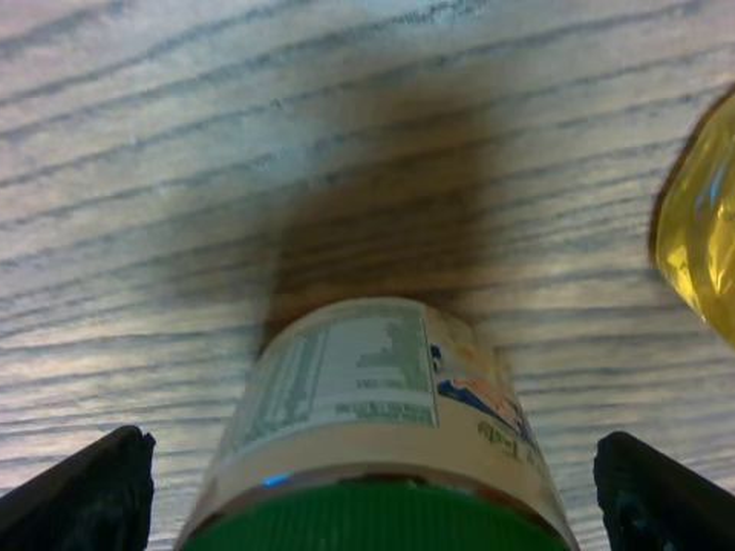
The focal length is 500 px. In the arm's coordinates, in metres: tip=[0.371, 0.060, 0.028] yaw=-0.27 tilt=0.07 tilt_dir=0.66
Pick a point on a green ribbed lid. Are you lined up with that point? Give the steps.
Green ribbed lid: at (363, 515)
Going straight down, the gripper lands at: (382, 360)
Offset right in the picture ≈ -0.003 m
Offset up in the picture ≈ 0.016 m (as if seen from straight overhead; perspective puts the point's pixel below the landing spot)
Picture right, in the arm's axes = (cos(yaw), sin(yaw)) = (cos(-0.27), sin(-0.27)) = (0.964, -0.267)
Picture up, in the arm's axes = (-sin(yaw), cos(yaw)) = (0.267, 0.964)
Move = offset right × picture right + offset up × picture up = -0.003 × (0.964, -0.267) + 0.016 × (0.267, 0.964) = (0.001, 0.016) m
Target = tip + move = (0.371, 0.060) + (0.001, 0.016) = (0.372, 0.076) m
Length of the move = √(0.001² + 0.016²) = 0.016 m
Lined up (within 0.02 m)? 0.016 < 0.02, so yes
